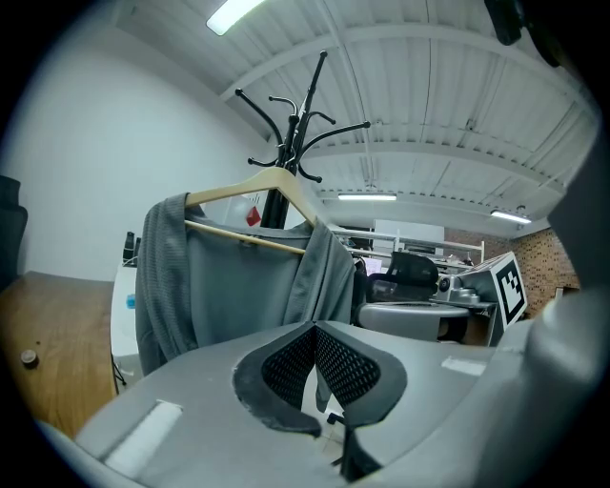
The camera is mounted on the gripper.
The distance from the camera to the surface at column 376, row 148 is 1.7 metres.
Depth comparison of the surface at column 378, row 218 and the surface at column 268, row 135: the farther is the surface at column 378, row 218.
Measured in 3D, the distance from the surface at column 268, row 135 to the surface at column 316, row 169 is 1.2 metres.
